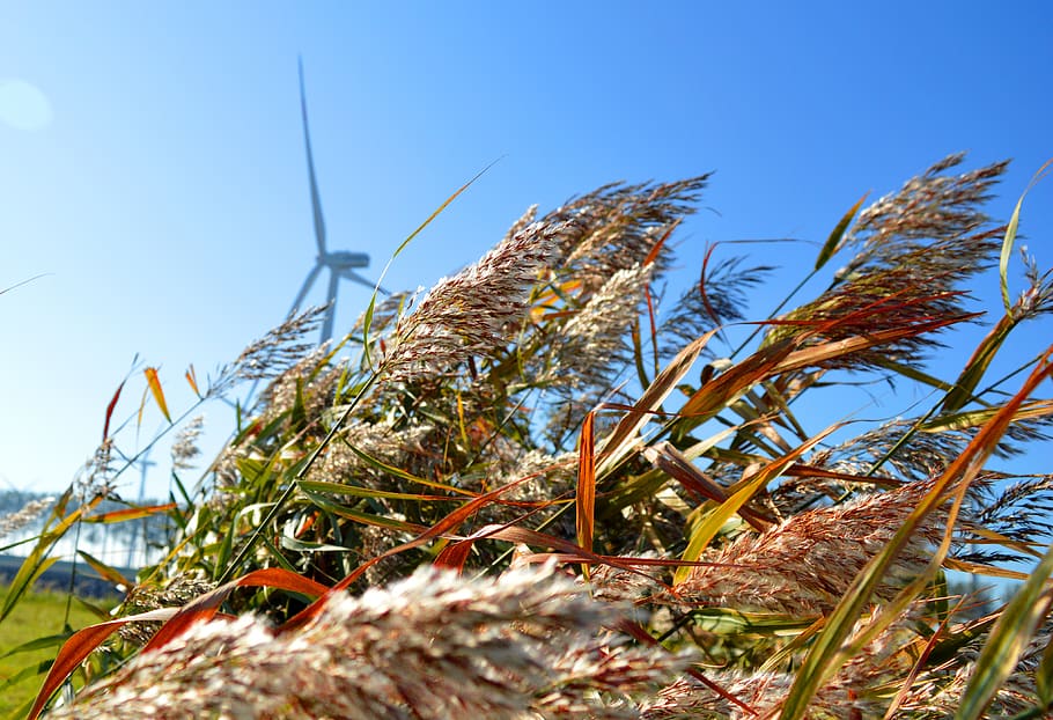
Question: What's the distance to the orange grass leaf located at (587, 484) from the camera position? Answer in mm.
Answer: 1016

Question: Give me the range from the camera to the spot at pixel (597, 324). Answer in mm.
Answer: 1667

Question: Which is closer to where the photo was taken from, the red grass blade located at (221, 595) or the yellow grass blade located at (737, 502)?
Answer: red grass blade

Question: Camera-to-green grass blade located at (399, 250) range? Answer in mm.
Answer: 1205

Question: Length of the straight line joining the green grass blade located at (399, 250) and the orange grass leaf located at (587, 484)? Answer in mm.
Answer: 362

